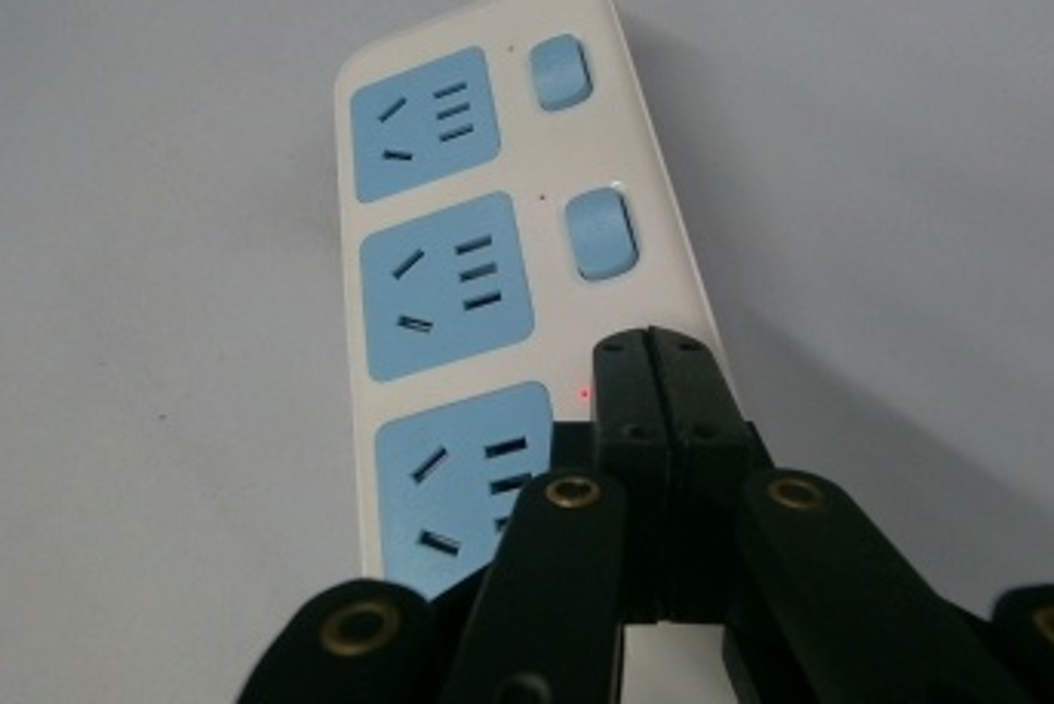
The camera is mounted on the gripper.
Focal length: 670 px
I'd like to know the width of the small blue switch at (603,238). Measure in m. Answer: 0.010 meters
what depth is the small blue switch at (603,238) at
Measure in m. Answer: 0.125 meters
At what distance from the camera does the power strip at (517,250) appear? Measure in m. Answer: 0.130 meters
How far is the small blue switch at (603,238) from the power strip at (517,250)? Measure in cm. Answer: 1.7 centimeters
